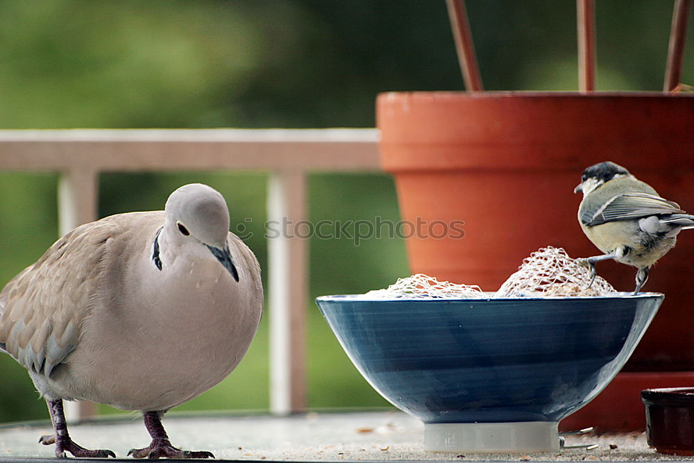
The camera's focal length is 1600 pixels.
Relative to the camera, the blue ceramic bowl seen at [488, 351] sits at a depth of 758 mm.
